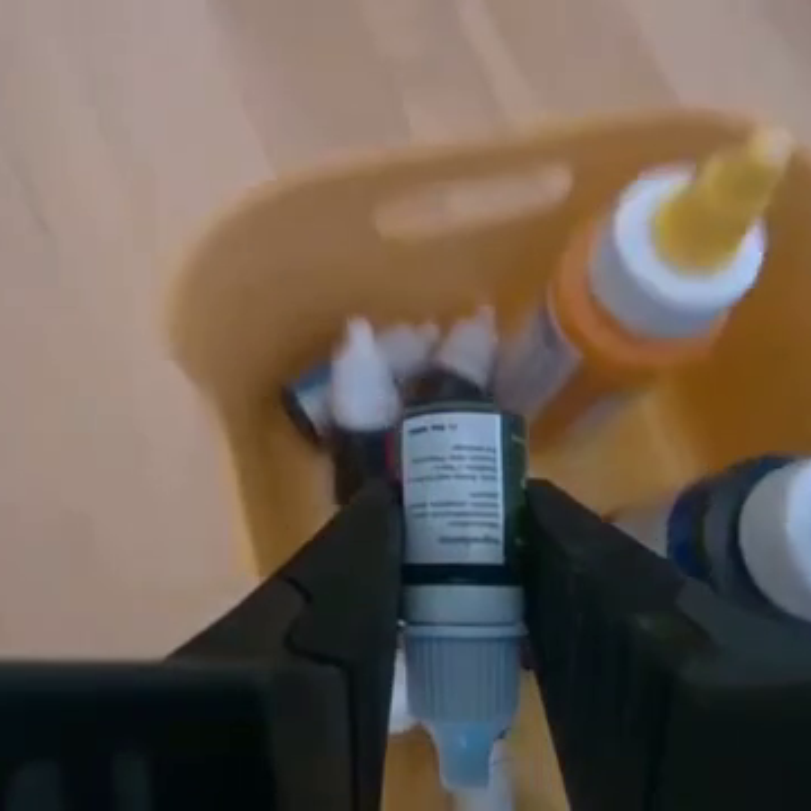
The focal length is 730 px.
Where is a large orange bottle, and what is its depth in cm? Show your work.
Pixel: (658, 269)
Opposite edges: (599, 222), (711, 342)
Apparent size = √((711 − 599)² + (342 − 222)²) = 164 px
Physical size ≈ 3.1 cm
Depth = focal length × physical size / apparent size = 730 × 3.1 / 164 = 13.8 cm
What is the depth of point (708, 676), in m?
0.06
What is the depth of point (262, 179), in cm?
23.7
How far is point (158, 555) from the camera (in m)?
0.20
